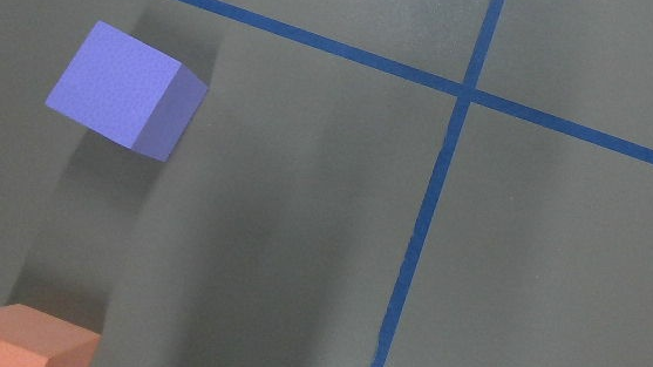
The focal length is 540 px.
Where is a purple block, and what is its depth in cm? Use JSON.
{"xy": [123, 89], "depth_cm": 32.7}
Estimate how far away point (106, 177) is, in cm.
37.6
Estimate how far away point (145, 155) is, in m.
0.347
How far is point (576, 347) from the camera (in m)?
0.365
